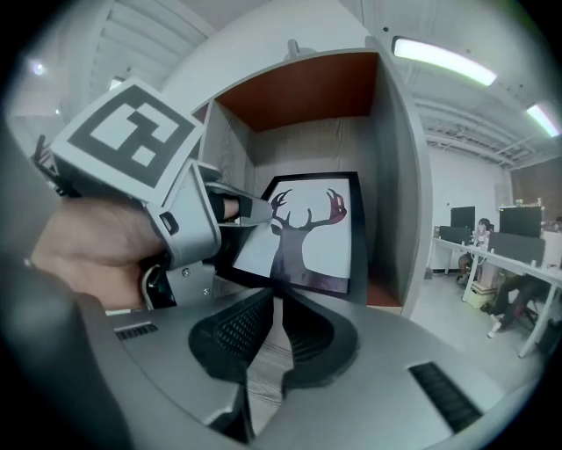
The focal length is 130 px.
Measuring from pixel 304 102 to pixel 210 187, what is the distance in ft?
0.72

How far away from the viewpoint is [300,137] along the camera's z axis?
9.46 inches

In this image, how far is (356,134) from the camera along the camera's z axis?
197mm

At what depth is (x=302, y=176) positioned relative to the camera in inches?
8.77

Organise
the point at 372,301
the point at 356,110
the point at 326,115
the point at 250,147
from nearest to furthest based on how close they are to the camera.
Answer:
the point at 372,301, the point at 356,110, the point at 326,115, the point at 250,147

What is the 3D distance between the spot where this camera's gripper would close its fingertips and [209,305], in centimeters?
5.2

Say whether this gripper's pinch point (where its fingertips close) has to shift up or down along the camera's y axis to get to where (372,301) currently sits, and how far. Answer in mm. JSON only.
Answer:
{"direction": "down", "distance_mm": 24}

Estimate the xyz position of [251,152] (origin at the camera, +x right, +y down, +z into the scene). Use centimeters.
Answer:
(-6.3, -15.9, 27.5)

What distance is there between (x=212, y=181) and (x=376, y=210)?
0.24m

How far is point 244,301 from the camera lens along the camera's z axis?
0.08m

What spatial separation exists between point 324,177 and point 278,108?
0.15 m

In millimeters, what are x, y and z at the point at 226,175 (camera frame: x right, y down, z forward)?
(-94, -84, 216)

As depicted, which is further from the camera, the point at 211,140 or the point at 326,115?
the point at 326,115

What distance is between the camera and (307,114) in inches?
8.21

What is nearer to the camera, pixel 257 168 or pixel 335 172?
pixel 335 172

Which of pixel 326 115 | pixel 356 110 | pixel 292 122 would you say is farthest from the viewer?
pixel 292 122

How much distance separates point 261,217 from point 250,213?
0.075 feet

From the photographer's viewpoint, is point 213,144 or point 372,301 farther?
point 213,144

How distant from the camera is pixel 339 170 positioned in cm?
21.7

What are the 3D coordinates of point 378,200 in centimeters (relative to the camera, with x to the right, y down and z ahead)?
(16.2, -3.7, 18.8)

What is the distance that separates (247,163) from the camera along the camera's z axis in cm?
26.6

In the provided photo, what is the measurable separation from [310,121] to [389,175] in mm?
190

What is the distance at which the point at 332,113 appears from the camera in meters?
0.20

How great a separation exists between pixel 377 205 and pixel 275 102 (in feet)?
0.81

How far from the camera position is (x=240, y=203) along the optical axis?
112 millimetres

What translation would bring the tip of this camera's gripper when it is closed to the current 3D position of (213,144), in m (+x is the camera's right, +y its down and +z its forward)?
(-0.100, -0.180, 0.077)

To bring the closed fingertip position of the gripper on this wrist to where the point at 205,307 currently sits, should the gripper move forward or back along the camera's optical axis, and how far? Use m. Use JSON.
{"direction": "back", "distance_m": 0.041}
